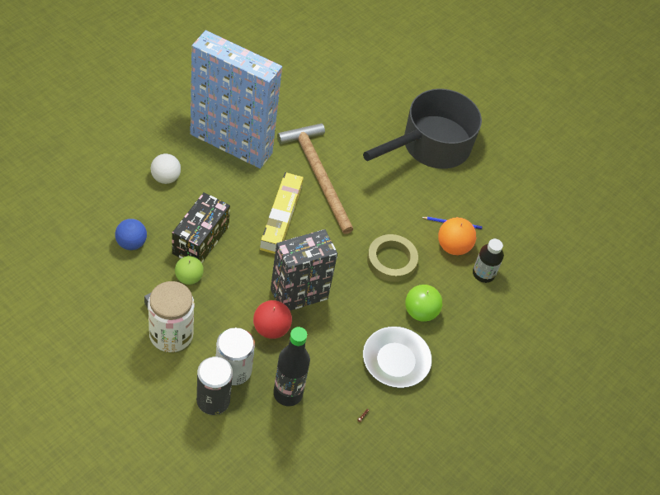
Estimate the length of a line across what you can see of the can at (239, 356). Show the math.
Actual span: about 7.0 cm
Endpoints: (216, 356), (252, 356)
Apparent span = 252 - 216 = 36 px
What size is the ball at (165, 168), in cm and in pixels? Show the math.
Actual span: about 6.4 cm
Endpoints: (165, 154), (165, 183)
Apparent span = 183 - 154 = 29 px
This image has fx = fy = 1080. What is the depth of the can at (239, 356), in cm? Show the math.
Distance from the camera = focal length * actual span / apparent span = 1080 * 7.0 / 36 = 210.0 cm
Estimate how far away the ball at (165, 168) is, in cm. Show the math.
Distance from the camera = focal length * actual span / apparent span = 1080 * 6.4 / 29 = 238.3 cm
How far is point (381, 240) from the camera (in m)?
2.386
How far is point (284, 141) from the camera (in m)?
2.529
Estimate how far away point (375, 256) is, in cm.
235.9
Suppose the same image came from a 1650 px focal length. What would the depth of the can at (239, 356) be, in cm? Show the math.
Distance from the camera = focal length * actual span / apparent span = 1650 * 7.0 / 36 = 320.8 cm
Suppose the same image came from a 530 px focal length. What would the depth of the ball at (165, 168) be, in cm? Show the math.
Distance from the camera = focal length * actual span / apparent span = 530 * 6.4 / 29 = 117.0 cm
